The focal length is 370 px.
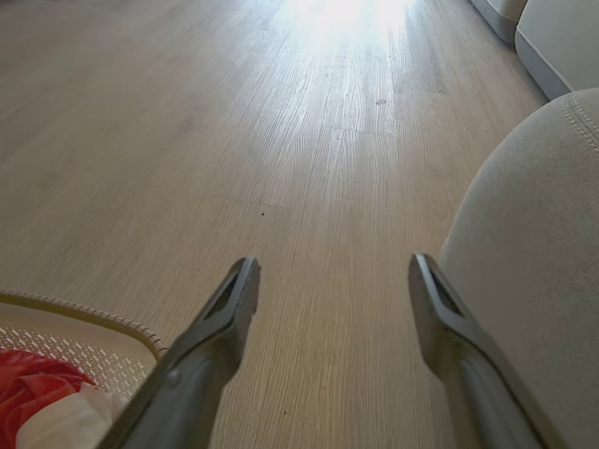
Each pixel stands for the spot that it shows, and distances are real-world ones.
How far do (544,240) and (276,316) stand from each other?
0.35 metres

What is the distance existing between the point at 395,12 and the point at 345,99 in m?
0.95

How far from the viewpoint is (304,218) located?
0.65 m

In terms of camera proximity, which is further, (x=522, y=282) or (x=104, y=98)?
(x=104, y=98)

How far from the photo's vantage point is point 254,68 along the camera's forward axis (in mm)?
1074

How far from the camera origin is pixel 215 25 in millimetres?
1315

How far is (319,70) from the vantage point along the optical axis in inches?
43.41

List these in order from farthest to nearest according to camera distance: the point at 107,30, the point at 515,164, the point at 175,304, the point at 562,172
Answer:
the point at 107,30 → the point at 175,304 → the point at 515,164 → the point at 562,172

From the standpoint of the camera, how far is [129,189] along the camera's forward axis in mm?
677

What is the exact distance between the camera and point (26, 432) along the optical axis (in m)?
0.32

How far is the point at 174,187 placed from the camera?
27.14 inches

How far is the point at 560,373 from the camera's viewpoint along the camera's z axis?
0.21 meters

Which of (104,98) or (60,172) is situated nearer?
(60,172)

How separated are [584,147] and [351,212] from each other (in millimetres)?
439

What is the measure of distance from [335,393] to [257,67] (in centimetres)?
92.7

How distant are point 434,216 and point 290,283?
304 millimetres

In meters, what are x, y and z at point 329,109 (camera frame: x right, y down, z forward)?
(0.076, -0.291, 0.936)

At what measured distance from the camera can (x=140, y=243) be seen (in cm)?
59.1

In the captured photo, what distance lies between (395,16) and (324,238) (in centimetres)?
140.8

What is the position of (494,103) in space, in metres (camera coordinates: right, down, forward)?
(0.566, -0.351, 1.031)

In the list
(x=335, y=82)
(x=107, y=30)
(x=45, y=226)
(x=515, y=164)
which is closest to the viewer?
(x=515, y=164)

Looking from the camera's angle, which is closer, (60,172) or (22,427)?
(22,427)

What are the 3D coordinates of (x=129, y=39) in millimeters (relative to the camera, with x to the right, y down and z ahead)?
(-525, -575, 1169)
